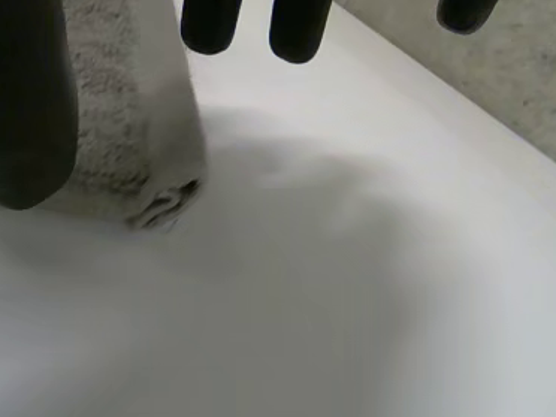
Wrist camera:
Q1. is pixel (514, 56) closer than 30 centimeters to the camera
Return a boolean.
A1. false

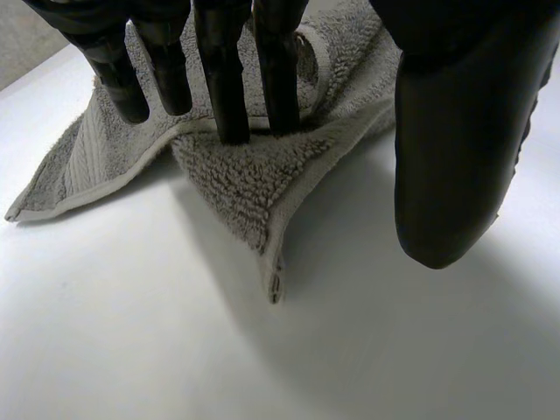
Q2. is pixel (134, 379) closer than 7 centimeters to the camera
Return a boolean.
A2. false

